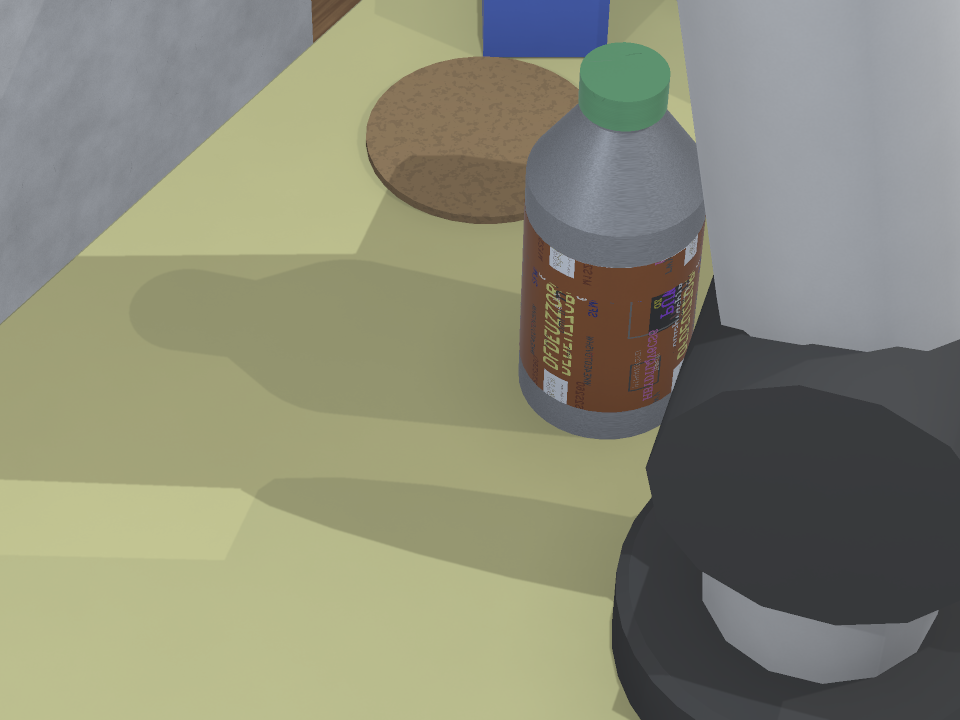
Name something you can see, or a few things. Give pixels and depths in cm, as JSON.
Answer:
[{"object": "coaster", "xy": [465, 135], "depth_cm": 104.7}]

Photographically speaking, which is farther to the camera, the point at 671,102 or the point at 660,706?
the point at 671,102

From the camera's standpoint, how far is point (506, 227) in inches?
40.04

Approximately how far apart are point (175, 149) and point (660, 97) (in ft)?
2.76

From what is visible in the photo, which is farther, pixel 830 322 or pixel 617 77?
pixel 617 77

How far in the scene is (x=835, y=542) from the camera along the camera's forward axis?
75.0 centimetres

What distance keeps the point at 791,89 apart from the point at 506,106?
0.41 m

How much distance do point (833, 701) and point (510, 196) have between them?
0.28 meters

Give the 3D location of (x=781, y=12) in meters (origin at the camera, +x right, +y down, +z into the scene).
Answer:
(0.075, -0.086, 0.639)

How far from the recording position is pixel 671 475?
2.463ft

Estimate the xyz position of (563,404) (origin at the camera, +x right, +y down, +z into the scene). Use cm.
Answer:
(3.0, 1.6, 93.5)

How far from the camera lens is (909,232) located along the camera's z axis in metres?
0.69

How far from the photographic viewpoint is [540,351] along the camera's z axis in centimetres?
92.5

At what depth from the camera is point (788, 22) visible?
25.21 inches

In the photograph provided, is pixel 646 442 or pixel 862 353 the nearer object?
pixel 862 353

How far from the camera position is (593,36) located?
1077 mm

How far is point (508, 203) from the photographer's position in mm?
1020

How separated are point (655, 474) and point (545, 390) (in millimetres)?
188
